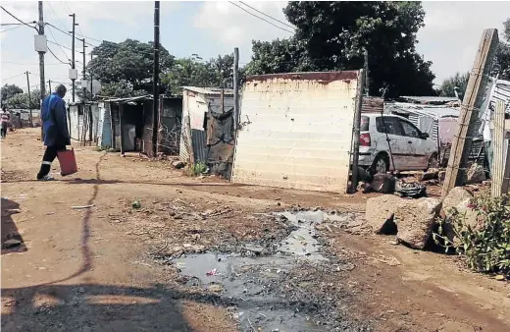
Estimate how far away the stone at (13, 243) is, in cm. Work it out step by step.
Opposite edges: (2, 246), (21, 241)
Physical span ≈ 19.8 cm
Span in pixels = √((21 - 2)² + (246 - 241)²) = 20 px
Focal length ≈ 490 px
Depth = focal length × physical span / span in pixels = 490 × 19.8 / 20 = 485.1 cm
